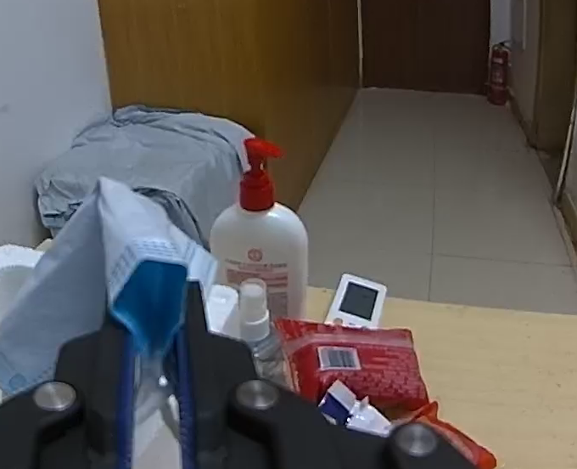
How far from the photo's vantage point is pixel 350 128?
3204 millimetres

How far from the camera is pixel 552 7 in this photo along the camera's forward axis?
2.401 m

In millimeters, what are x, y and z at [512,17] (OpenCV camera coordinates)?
(1723, -1453, 3311)

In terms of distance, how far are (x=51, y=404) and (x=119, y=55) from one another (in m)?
1.833

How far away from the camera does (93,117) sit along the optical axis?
169.6cm

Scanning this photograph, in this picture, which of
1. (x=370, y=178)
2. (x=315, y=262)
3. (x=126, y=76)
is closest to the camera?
(x=126, y=76)

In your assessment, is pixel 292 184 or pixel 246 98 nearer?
pixel 246 98

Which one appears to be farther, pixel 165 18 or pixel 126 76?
pixel 126 76

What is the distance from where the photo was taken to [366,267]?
6.312 feet

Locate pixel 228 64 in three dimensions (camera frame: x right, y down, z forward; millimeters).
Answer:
(-183, -547, 1612)

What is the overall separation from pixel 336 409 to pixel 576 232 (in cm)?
198.3

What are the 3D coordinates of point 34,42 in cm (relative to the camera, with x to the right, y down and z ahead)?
(-74.0, -56.6, 133.2)

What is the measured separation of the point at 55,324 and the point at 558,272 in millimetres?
2019

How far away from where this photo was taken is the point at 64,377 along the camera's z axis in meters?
0.085

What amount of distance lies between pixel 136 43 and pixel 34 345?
169.2cm

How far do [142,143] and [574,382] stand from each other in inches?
56.32

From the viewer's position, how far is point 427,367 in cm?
45.0

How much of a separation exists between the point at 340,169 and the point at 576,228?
1.253 m

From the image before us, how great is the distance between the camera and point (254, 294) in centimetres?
34.8

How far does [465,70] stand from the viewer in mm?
3761

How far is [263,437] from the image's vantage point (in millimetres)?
80

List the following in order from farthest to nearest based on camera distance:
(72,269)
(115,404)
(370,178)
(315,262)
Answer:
(370,178) → (315,262) → (72,269) → (115,404)
